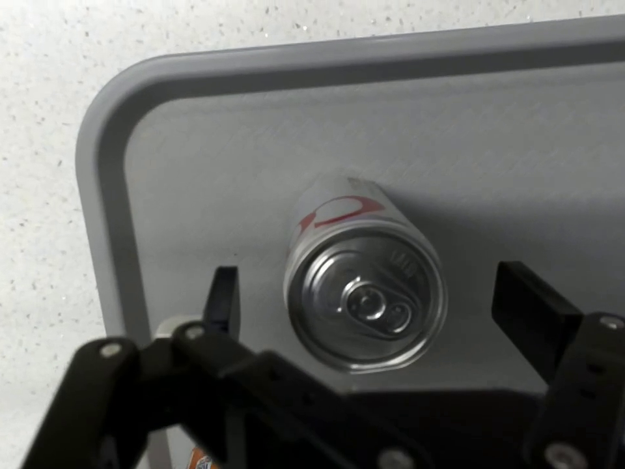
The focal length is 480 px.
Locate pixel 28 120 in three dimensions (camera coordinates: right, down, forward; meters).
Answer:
(-0.150, -0.061, 0.243)

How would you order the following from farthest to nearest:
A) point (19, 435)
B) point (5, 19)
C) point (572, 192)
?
point (19, 435), point (572, 192), point (5, 19)

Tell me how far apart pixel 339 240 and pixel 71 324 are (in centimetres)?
20.0

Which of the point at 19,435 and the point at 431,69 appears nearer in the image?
the point at 431,69

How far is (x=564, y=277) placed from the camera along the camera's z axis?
278mm

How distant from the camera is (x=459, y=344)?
0.287 m

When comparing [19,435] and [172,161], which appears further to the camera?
[19,435]

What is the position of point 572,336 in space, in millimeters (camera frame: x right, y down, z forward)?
(67, 26, 130)

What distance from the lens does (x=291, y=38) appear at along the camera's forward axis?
238 mm

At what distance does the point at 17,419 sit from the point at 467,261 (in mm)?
290

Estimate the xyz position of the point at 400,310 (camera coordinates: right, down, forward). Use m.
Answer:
(0.028, 0.025, 0.158)

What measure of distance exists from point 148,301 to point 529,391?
0.232 meters

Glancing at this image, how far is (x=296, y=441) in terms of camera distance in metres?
0.080

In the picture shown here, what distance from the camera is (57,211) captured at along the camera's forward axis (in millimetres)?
256

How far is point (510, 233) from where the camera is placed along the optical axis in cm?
27.0

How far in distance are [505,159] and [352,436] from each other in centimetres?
21.8

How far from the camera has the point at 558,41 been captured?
24.1 cm

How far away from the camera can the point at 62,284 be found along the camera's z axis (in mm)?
269

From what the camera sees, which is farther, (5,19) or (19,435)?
(19,435)

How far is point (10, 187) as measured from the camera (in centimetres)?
25.2

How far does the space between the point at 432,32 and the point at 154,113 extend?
0.145 m

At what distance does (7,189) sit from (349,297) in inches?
8.22

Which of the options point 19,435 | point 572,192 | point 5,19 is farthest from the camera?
point 19,435
